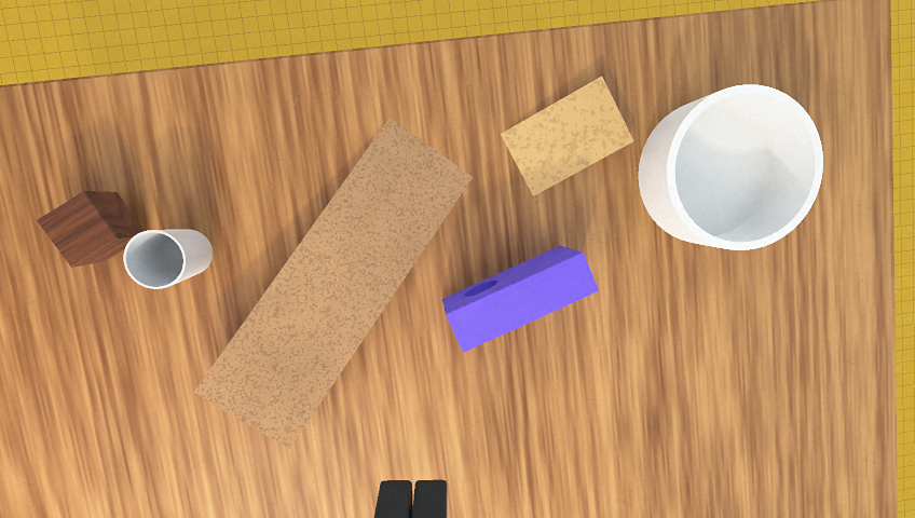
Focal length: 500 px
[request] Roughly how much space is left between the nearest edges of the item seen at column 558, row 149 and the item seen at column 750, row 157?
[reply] Approx. 11mm
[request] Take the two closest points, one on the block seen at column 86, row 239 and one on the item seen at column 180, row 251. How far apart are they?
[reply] Approx. 10mm
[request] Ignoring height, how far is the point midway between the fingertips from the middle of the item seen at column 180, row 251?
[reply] Approx. 151mm
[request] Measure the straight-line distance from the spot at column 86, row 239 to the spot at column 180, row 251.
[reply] Approx. 48mm
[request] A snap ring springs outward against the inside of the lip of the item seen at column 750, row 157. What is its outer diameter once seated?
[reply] Approx. 88mm
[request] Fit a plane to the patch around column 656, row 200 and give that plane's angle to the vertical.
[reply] Approx. 1°
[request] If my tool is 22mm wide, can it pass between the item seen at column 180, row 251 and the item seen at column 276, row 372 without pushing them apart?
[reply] Yes
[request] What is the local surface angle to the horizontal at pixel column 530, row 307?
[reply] Approx. 0°
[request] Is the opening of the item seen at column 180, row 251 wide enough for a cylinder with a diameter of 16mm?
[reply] Yes
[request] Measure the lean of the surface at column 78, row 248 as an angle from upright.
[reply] Approx. 90°
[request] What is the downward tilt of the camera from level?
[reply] Approx. 82°
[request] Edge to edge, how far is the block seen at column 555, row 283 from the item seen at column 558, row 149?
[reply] Approx. 38mm
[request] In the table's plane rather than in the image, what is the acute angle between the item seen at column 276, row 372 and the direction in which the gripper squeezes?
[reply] Approx. 55°
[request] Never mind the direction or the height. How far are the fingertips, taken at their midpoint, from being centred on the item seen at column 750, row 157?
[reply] Approx. 216mm
